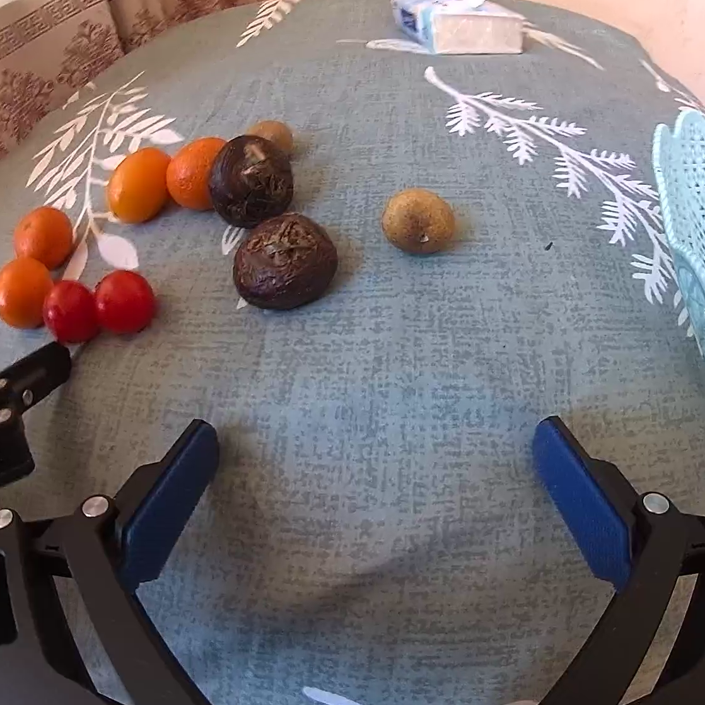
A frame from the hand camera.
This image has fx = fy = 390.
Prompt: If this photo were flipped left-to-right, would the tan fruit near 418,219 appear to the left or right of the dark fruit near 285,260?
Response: left

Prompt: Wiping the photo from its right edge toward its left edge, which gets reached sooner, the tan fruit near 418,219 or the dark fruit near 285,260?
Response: the tan fruit

